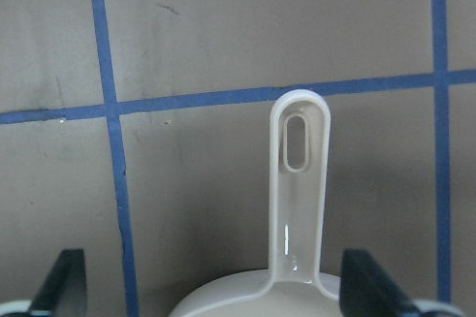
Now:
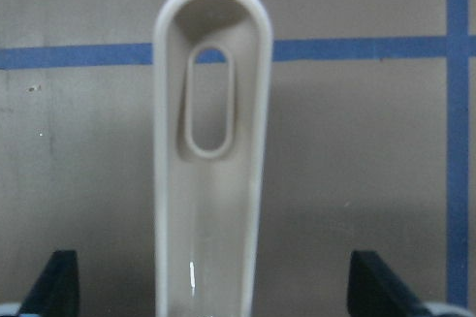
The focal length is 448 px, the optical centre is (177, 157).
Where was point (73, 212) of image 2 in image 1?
[197, 199]
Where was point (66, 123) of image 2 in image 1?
[189, 143]
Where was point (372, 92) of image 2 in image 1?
[386, 113]
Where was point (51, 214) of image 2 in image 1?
[183, 200]
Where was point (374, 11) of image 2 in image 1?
[385, 60]
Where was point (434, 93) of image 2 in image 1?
[426, 111]
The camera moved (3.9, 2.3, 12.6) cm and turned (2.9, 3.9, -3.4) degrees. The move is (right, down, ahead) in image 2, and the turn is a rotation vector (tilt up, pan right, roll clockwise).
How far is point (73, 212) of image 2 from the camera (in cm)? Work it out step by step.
In image 1: (197, 199)
Lens distortion: small
With the camera's turn undone = (197, 199) rotated by (-2.9, -3.9, 3.4) degrees = (163, 222)
Disparity in x = 163 - 73 = 90 px
Pixels from centre = 163 - 177 = -14 px
Depth = (focal length × move right - pixels from centre × move ahead) / disparity = (448 × 3.9 - (-14) × 12.6) / 90 = (1747.2 - (-176.4)) / 90 = 1923.6 / 90 = 21.4 cm
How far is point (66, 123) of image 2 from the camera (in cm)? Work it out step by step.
In image 1: (189, 143)
Lens distortion: small
With the camera's turn undone = (189, 143) rotated by (-2.9, -3.9, 3.4) degrees = (159, 166)
Disparity in x = 159 - 66 = 93 px
Pixels from centre = 159 - 177 = -18 px
Depth = (focal length × move right - pixels from centre × move ahead) / disparity = (448 × 3.9 - (-18) × 12.6) / 93 = (1747.2 - (-226.8)) / 93 = 1974 / 93 = 21.2 cm
